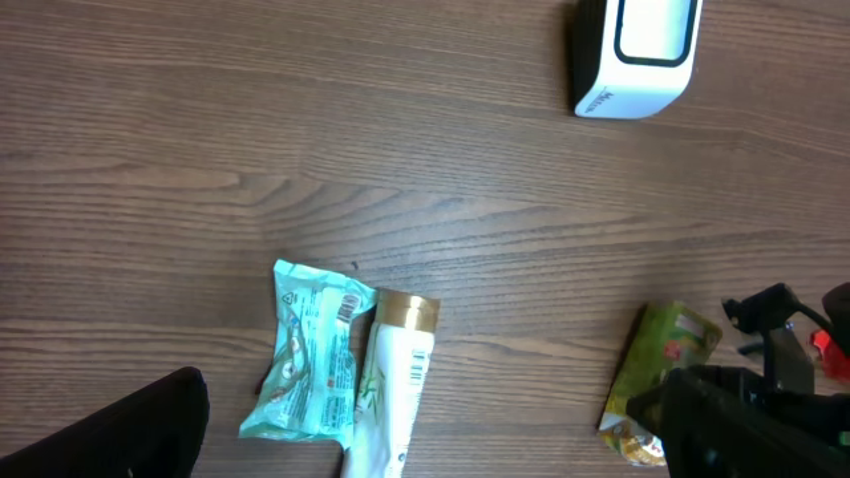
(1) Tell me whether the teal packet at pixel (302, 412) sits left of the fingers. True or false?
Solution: True
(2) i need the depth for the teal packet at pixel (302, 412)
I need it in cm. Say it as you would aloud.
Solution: Thirty centimetres
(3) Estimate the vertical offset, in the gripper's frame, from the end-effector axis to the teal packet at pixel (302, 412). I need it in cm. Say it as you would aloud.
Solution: Down seventeen centimetres
